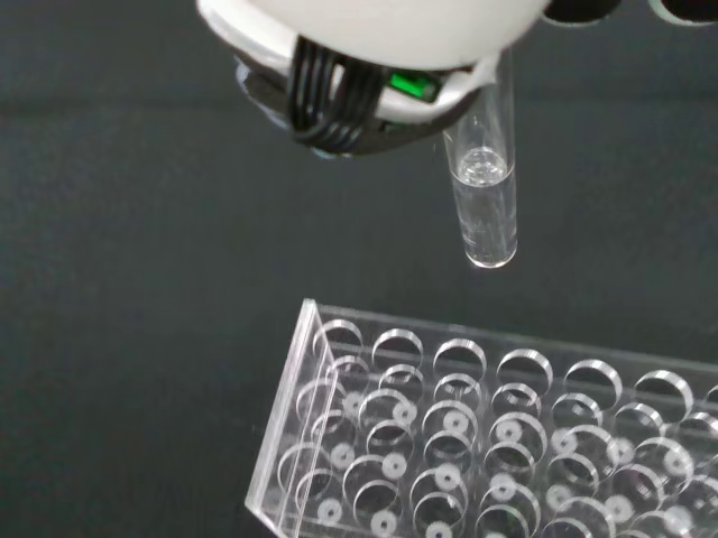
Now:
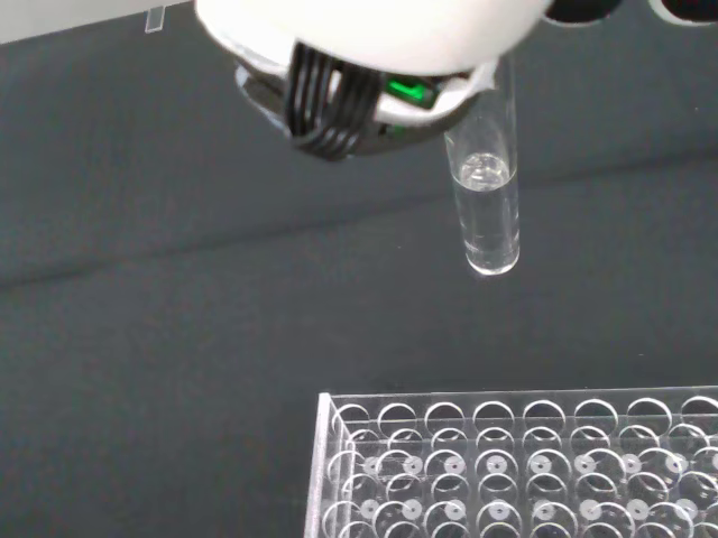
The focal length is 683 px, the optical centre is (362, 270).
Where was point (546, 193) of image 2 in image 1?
[625, 113]
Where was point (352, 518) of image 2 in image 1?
[318, 464]
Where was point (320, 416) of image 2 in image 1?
[299, 330]
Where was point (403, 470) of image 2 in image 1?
[391, 414]
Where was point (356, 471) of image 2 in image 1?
[333, 406]
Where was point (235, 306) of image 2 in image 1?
[220, 186]
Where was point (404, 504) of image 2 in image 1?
[386, 461]
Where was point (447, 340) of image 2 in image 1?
[472, 269]
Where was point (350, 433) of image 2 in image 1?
[334, 359]
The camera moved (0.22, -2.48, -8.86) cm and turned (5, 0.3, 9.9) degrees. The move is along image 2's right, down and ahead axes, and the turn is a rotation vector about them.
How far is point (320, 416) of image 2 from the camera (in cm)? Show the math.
Match in image 1: (299, 330)
Lens distortion: small
Without the rotation = (299, 330) rotated by (-5, -0.3, -9.9) degrees = (311, 401)
Shift in y = 401 - 416 = -15 px
Pixels from centre = 401 - 270 = 131 px
Depth = (focal length * move down - pixels from centre * move ahead) / shift = (683 * (-2.48) - 131 * (-8.86)) / (-15) = (-1693.84 - (-1160.66)) / (-15) = -533.18 / (-15) = 35.5 cm
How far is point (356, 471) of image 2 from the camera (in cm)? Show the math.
Match in image 1: (333, 406)
Lens distortion: small
Without the rotation = (333, 406) rotated by (-5, -0.3, -9.9) degrees = (358, 472)
Shift in x = 358 - 356 = 2 px, too small to triangulate
Depth by eye ≈ 39.0 cm
